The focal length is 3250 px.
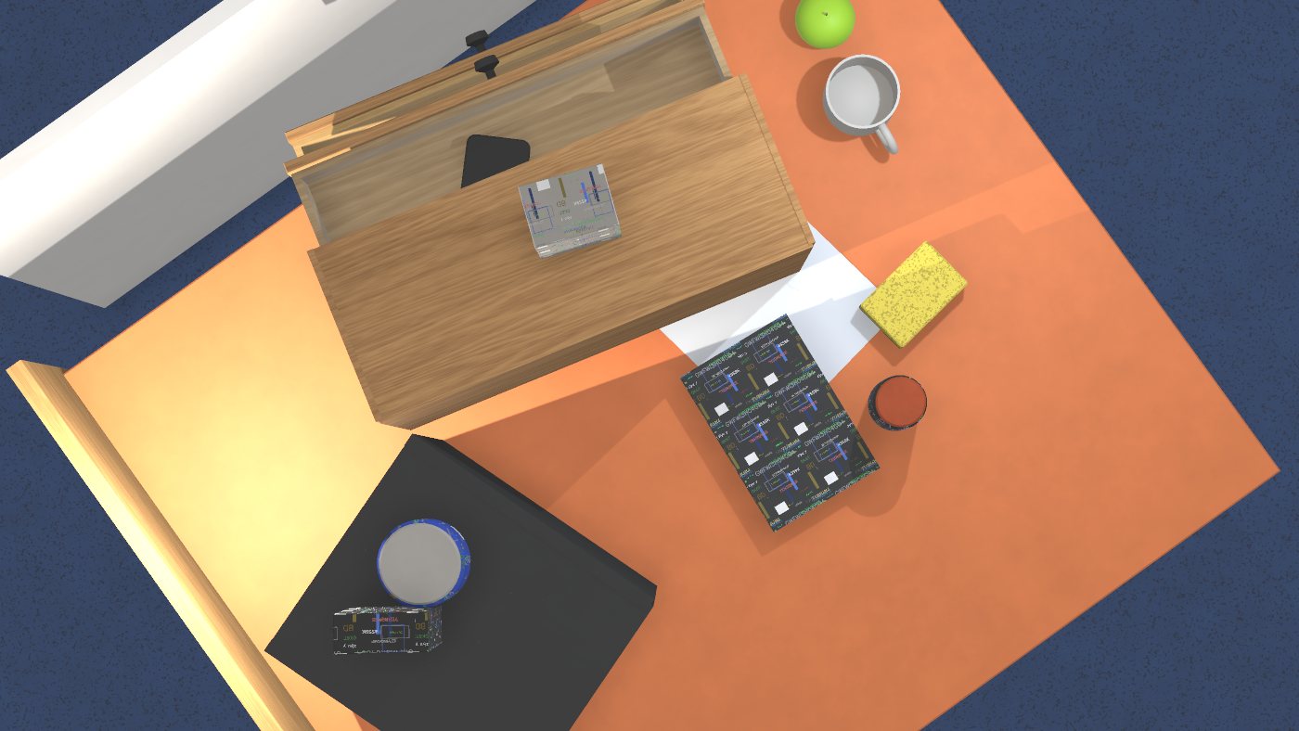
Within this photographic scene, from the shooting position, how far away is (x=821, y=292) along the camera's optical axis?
382.4 cm

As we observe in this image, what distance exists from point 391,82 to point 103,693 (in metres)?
0.994

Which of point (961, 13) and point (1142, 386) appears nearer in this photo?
point (1142, 386)

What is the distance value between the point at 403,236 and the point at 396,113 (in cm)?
30.9

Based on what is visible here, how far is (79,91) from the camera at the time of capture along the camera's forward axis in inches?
188.73

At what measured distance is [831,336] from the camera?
3.822 metres

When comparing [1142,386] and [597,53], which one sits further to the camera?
[1142,386]

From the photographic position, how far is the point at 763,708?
12.488 ft

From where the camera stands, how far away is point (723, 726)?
3.806 metres

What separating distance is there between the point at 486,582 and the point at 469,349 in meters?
0.250

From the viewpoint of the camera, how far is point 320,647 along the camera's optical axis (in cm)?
336.7

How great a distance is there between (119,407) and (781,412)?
0.780m

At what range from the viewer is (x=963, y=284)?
3784 millimetres

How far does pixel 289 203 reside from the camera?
4.785m

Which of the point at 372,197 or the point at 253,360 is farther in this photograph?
the point at 253,360

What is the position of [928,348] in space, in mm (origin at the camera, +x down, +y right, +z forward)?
(-20, 328, 3821)

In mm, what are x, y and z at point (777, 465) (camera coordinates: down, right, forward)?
(116, 149, 3787)
